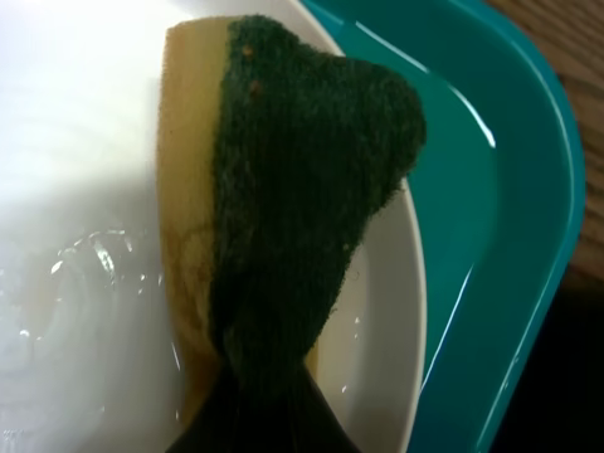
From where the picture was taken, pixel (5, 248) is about 88mm away.
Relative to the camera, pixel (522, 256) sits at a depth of 114mm.
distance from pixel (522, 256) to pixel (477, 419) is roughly 44mm
